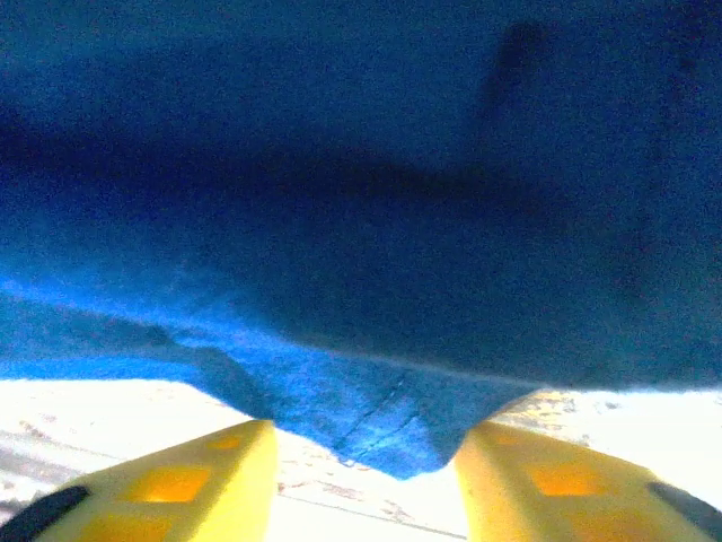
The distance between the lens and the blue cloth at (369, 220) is 7 centimetres.
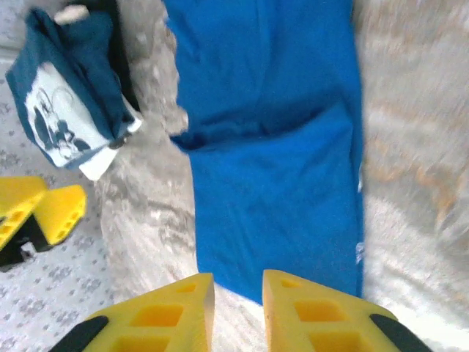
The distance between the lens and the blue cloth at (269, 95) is 27 centimetres.
